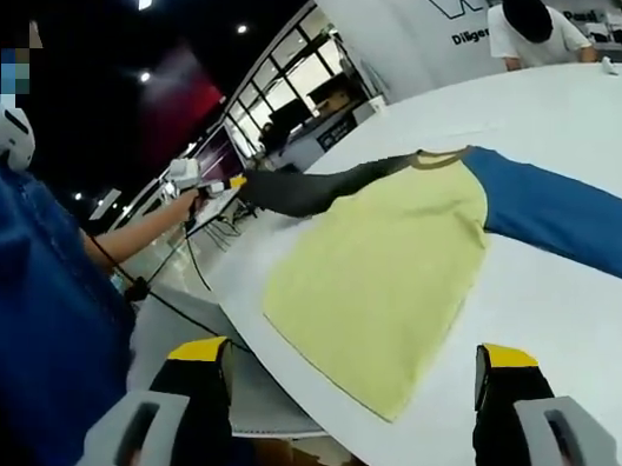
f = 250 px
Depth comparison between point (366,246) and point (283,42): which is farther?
point (283,42)
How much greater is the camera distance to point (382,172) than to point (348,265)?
6.5 inches
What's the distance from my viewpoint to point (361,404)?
7.5 inches
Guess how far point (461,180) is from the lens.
13.1 inches
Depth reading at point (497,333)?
6.1 inches
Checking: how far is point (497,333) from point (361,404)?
5.5 inches
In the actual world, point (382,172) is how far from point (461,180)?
8.6 inches
